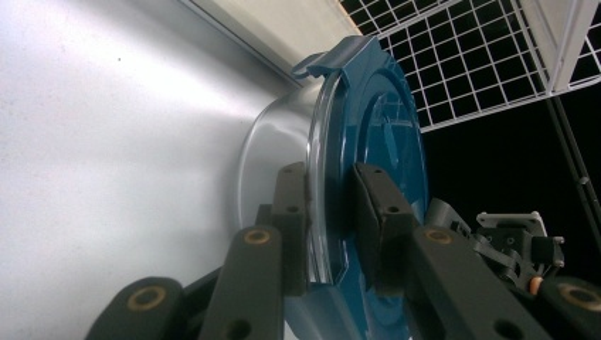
Point (162, 23) to point (118, 238), how far (millimeters)? Digits only.
Answer: 104
How far off is point (118, 238) from whoever took this picture (millimeters)? Digits only.
Answer: 113
Camera-wise, point (162, 23) or point (512, 276), which is closer?
Answer: point (162, 23)
Range to point (447, 225) (millimeters)? Digits only.
Answer: 211
Give me the range from the camera to point (48, 99). Give it in millimeters. Digits only.
Answer: 103
Could you figure out which of point (557, 303) and point (184, 61) is farther away?
Answer: point (184, 61)
